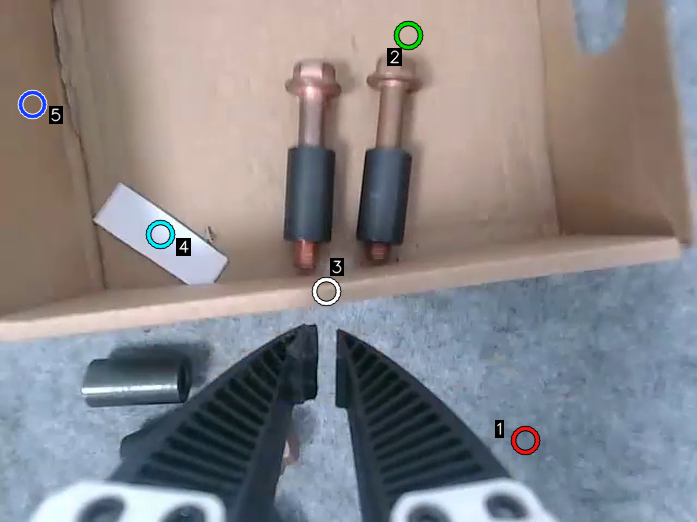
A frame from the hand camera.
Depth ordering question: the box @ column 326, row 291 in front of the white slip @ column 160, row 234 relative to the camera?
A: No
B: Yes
B
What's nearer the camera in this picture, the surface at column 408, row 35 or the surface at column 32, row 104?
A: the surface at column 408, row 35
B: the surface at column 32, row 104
B
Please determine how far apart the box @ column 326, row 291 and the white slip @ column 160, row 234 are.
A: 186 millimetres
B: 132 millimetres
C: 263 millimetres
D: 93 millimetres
D
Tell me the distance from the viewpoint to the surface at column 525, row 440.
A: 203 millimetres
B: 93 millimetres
A
